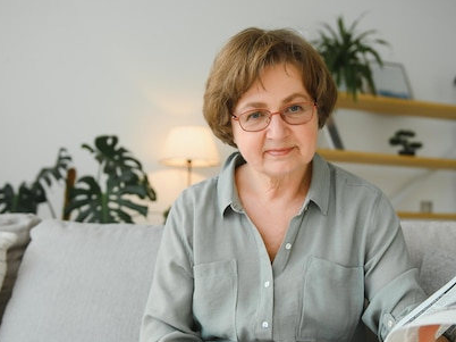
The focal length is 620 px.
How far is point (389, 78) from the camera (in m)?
4.24
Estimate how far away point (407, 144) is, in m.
4.22
